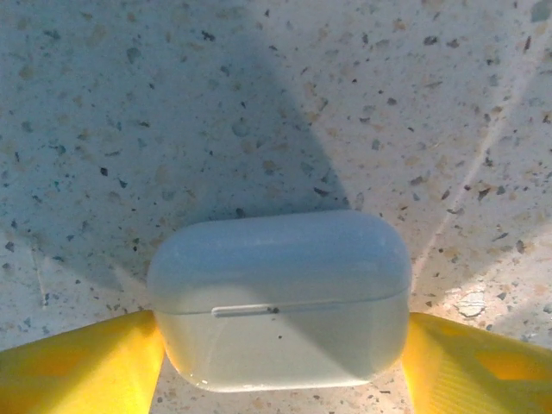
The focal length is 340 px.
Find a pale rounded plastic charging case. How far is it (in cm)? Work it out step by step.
Position in the image: (291, 301)
Edges: (154, 308), (408, 294)
Size in the image = √((408 − 154)² + (308 − 294)²) = 254 px
True size ≈ 5.4 cm
Depth = focal length × true size / size in the image = 340 × 5.4 / 254 = 7.2 cm
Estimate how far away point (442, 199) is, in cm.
8.2
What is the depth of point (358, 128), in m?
0.077
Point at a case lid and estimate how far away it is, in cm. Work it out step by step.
Position in the image: (341, 256)
Edges: (148, 274), (407, 252)
Size in the image = √((407 − 148)² + (274 − 252)²) = 260 px
True size ≈ 5.5 cm
Depth = focal length × true size / size in the image = 340 × 5.5 / 260 = 7.2 cm
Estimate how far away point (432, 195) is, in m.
0.082
